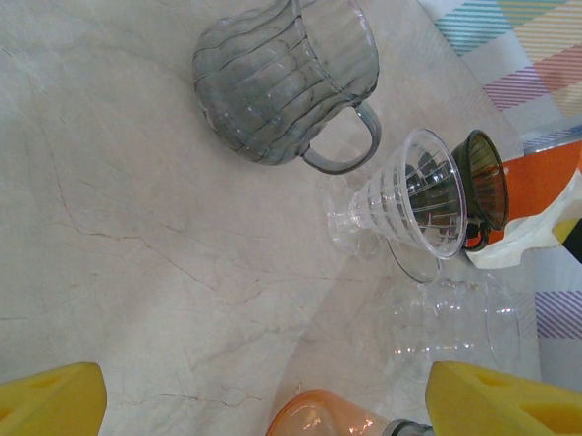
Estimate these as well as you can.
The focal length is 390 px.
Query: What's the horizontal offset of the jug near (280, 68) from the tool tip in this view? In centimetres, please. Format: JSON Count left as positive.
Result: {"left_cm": -1.0}
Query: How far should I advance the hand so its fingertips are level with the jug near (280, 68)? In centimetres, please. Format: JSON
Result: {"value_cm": 17.4}
